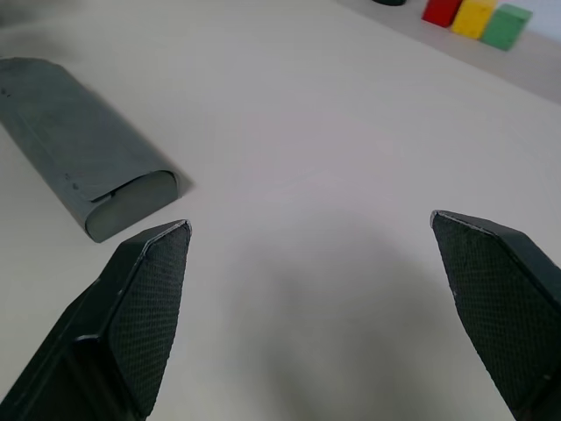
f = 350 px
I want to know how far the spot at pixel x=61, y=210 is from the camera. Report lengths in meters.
0.224 metres
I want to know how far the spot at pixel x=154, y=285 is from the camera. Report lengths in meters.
0.074 metres
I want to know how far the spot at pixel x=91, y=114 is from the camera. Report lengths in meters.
0.244 metres
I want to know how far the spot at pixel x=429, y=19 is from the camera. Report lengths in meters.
0.514 metres
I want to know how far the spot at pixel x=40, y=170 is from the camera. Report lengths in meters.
0.215 metres
